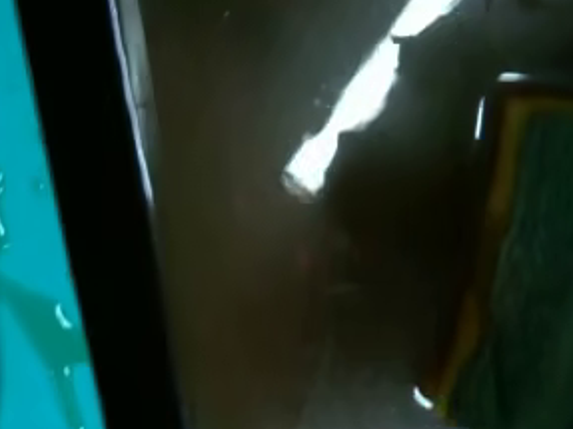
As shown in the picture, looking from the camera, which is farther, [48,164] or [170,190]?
[170,190]

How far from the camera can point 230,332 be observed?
0.22m

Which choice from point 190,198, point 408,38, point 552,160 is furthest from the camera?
point 190,198

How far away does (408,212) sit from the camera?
196mm

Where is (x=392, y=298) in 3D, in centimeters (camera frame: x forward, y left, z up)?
(20.3, -3.4, -2.7)

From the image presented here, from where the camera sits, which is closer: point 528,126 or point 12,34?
point 528,126

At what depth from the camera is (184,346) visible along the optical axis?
222 mm

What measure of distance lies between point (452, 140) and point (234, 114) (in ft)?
0.22

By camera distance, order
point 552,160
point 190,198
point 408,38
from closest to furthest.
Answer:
point 552,160, point 408,38, point 190,198

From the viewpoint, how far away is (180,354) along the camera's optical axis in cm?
22.3

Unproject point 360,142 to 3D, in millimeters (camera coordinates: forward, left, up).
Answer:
(195, -22, 21)

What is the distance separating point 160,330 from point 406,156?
100 mm

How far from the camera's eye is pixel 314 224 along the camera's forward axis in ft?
0.67

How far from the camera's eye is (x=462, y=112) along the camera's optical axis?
0.19 metres

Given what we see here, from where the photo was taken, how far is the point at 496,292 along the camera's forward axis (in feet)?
0.56

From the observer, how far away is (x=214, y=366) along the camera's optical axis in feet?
0.73

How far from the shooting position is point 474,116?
18.6 cm

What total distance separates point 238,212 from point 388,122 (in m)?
0.06

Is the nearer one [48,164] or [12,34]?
[48,164]

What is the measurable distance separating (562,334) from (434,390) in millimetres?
40

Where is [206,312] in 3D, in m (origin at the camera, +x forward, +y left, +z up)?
(0.218, 0.027, -0.033)

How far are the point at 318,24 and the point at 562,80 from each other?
70 millimetres

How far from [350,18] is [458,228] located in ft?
0.23
